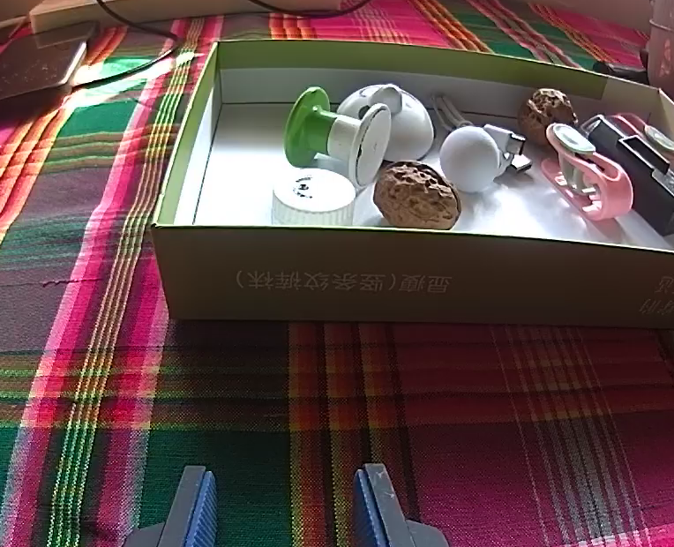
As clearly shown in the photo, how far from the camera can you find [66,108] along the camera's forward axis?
26.3cm

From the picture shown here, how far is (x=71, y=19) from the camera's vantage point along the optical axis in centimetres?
36.8

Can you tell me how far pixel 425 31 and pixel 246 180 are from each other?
9.77 inches

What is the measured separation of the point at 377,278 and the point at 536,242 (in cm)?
4.5

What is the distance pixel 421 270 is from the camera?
146 mm

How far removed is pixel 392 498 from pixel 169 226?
0.084 m

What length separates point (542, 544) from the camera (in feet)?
0.375

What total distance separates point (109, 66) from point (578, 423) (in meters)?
0.322

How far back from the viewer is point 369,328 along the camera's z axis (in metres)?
0.160

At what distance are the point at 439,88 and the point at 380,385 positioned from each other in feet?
0.558

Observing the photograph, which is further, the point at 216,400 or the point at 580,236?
the point at 580,236

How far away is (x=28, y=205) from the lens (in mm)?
200

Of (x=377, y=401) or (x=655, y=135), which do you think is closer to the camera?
(x=377, y=401)

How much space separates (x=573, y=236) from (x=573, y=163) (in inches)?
1.29

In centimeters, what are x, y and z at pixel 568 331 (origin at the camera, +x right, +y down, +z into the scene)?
(7.6, 1.7, 16.6)

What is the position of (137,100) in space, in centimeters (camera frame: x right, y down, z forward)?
(-10.4, -9.6, 26.8)

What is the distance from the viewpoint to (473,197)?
0.213 meters

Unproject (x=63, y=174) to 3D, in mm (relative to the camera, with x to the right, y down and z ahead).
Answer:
(-118, -47, 216)

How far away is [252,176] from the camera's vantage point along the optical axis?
0.212m

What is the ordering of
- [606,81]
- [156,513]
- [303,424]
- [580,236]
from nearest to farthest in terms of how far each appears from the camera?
[156,513] → [303,424] → [580,236] → [606,81]

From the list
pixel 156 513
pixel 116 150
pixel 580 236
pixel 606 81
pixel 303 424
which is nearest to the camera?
pixel 156 513

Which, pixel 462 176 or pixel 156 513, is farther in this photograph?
pixel 462 176

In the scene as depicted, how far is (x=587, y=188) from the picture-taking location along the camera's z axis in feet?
0.693
